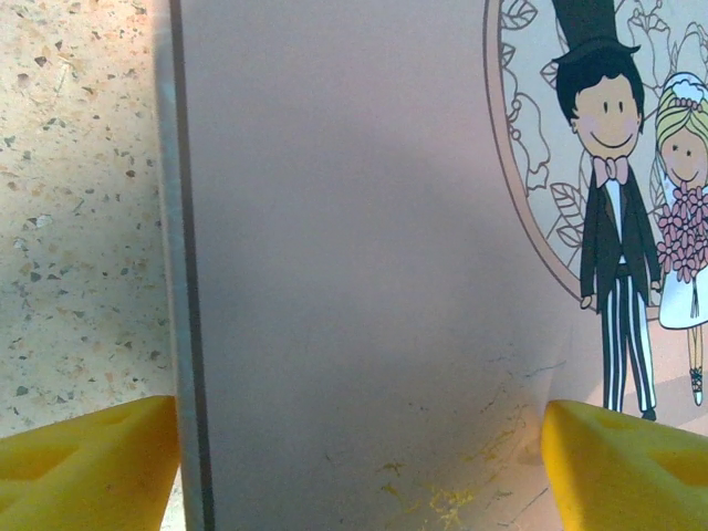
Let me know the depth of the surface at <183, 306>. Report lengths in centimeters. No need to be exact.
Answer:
8cm
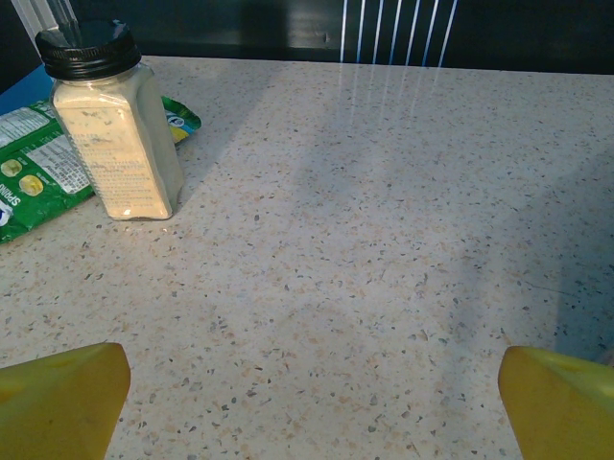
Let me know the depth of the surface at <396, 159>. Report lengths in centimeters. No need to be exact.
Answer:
28cm
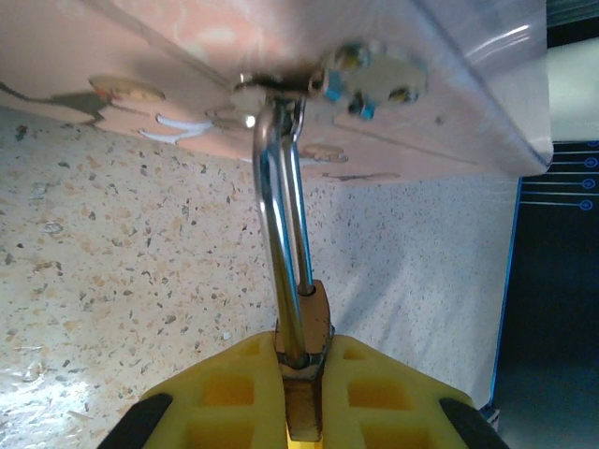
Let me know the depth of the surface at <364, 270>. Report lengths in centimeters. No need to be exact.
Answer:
24cm
